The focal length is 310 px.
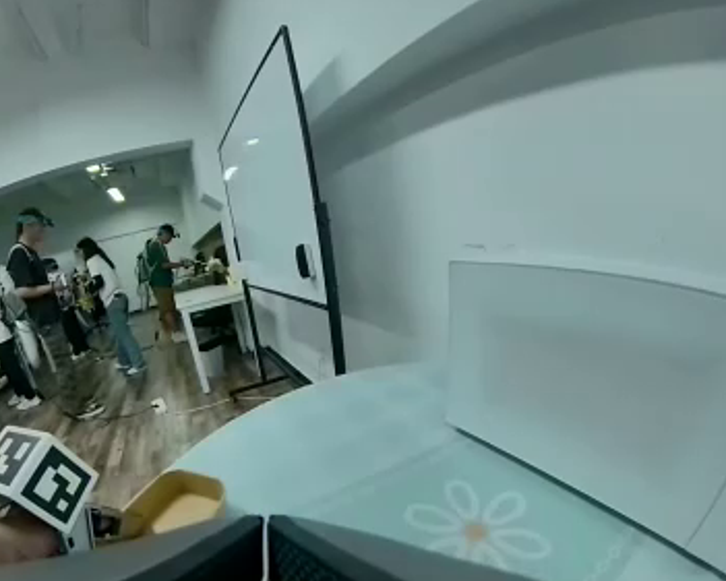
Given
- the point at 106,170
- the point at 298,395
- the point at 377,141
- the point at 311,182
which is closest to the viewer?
the point at 298,395

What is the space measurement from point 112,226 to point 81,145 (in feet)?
8.334

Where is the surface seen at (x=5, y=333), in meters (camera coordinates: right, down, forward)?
(-3.275, 0.180, 1.717)

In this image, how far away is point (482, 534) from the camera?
27.6 centimetres

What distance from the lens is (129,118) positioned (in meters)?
2.138

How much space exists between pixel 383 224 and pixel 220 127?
6.322ft

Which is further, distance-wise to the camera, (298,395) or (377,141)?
(377,141)

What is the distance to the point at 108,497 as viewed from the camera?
99.1 cm

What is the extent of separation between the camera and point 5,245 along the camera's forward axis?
110.69 inches

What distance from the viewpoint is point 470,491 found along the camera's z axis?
340 millimetres

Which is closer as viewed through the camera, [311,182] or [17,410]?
[311,182]

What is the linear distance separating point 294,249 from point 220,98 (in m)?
1.822

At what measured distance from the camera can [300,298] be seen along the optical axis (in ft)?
3.872

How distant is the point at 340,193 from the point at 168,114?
2110mm

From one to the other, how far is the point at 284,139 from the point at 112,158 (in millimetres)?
2277

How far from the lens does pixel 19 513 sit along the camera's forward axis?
0.345ft

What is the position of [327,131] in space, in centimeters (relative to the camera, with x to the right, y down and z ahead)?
(-12.0, -66.9, 130.6)

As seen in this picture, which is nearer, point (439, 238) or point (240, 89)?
point (439, 238)

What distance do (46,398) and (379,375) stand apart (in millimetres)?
3684

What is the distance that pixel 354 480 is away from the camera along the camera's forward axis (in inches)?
14.35

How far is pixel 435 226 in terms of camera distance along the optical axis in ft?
3.263

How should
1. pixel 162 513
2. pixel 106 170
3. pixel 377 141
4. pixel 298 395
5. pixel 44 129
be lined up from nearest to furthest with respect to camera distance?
pixel 162 513, pixel 298 395, pixel 377 141, pixel 44 129, pixel 106 170

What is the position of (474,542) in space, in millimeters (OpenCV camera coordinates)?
(135, 250, 265)
